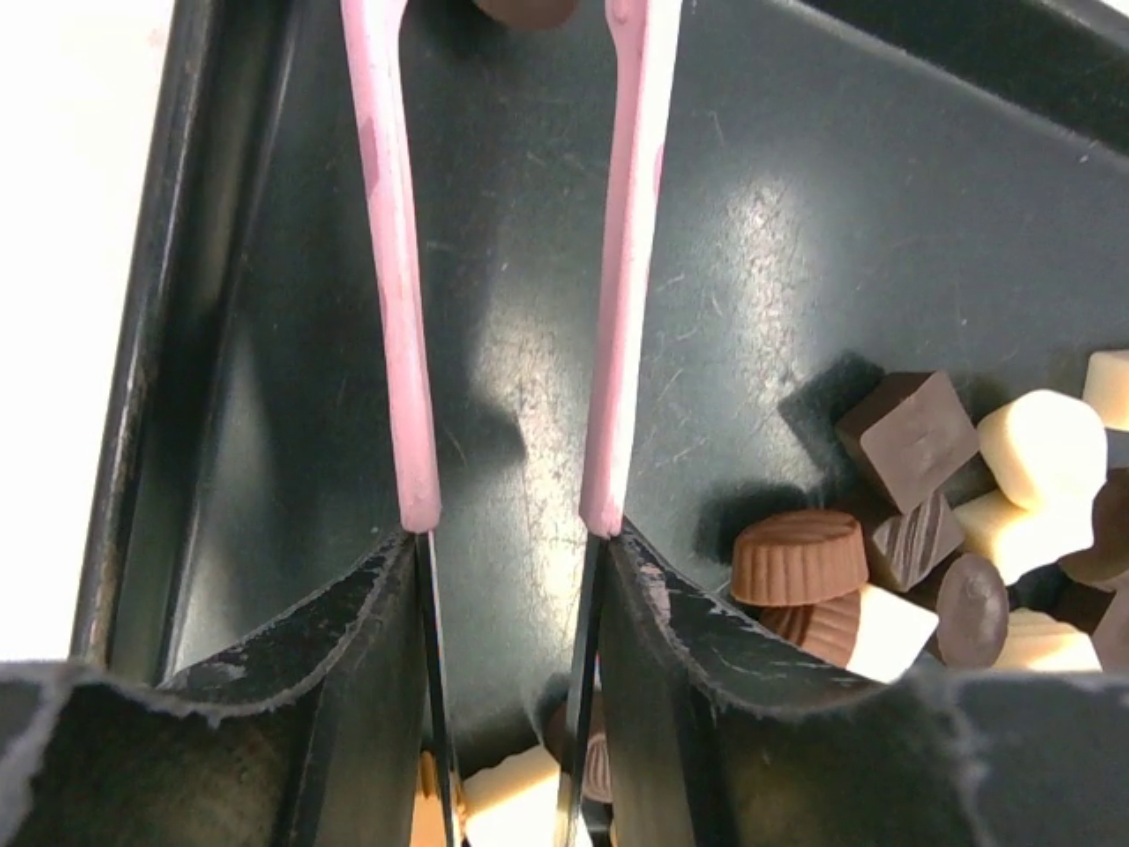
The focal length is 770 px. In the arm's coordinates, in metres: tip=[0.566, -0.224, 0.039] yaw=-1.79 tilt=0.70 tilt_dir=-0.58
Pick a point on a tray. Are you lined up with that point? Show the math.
Tray: pixel (960, 184)
Where the gripper would land if lowered straight down: (485, 486)
Gap right in the image ≈ 0.122 m
Gap up in the image ≈ 0.066 m
Image right, in the arm's axes = (cos(yaw), sin(yaw)) = (cos(-1.79), sin(-1.79)) = (-0.217, -0.976)
Image up, in the arm's axes = (-sin(yaw), cos(yaw)) = (0.976, -0.217)
Move = gap right · image right + gap up · image up = 0.122 · (-0.217, -0.976) + 0.066 · (0.976, -0.217) = (0.038, -0.133) m
Target = tip + move = (0.566, -0.224) + (0.038, -0.133) = (0.604, -0.357) m
Distance to move = √(0.038² + (-0.133)²) = 0.138 m
Lined up (within 0.02 m)? 0.138 ≥ 0.02, so no
